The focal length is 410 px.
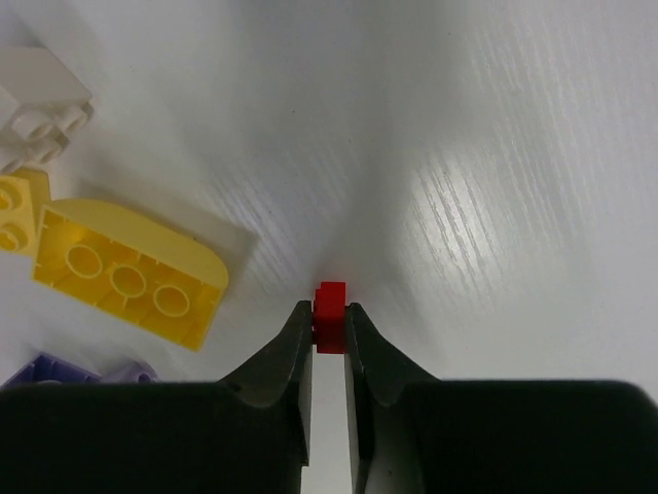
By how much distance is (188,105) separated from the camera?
13.2 centimetres

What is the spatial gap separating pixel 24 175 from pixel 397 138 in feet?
0.425

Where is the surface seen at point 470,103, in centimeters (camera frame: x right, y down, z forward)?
(4.2, -4.6, 12.5)

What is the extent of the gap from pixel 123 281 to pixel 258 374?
8.2 centimetres

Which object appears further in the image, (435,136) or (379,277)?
(379,277)

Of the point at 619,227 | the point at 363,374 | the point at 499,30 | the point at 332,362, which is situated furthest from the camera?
the point at 332,362

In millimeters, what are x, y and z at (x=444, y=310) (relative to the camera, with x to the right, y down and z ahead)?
(42, 22, 156)

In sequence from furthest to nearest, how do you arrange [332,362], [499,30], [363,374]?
1. [332,362]
2. [499,30]
3. [363,374]

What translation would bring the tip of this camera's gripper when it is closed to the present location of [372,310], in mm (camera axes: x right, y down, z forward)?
(17, 1, 10)

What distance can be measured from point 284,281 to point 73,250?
0.239 feet

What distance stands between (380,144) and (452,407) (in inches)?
4.34

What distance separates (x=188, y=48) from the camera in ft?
0.410

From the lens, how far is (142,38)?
0.409 feet

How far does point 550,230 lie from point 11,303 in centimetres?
21.8

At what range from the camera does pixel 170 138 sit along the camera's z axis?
137mm

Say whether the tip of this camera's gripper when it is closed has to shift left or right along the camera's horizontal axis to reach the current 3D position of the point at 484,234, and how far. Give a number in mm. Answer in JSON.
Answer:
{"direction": "right", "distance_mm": 55}

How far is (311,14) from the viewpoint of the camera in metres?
0.118

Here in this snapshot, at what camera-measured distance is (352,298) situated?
0.157 meters

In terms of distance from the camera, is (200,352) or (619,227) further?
(200,352)

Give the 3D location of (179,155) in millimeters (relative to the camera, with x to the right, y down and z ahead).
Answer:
(-54, -33, 139)

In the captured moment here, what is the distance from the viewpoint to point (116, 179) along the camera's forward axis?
14.4 centimetres

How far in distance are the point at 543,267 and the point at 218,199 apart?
0.120 meters

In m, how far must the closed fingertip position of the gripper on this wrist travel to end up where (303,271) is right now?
0.018

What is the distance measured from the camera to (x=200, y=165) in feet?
0.459

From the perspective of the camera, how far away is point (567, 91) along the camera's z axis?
0.121 m

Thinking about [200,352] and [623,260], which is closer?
[623,260]

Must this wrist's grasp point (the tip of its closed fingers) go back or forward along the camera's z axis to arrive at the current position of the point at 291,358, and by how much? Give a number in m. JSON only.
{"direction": "back", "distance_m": 0.057}
